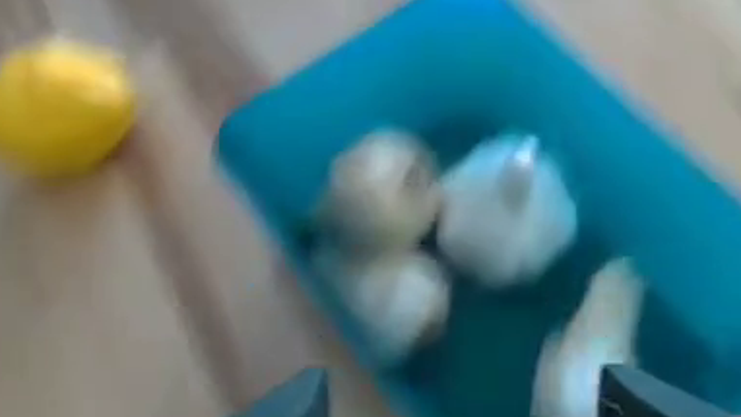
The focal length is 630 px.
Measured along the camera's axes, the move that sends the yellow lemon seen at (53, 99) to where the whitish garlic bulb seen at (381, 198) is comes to 14 centimetres right, 5 centimetres down and 4 centimetres back.
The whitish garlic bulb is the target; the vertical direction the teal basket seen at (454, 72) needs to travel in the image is down.
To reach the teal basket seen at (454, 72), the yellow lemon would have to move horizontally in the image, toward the right.
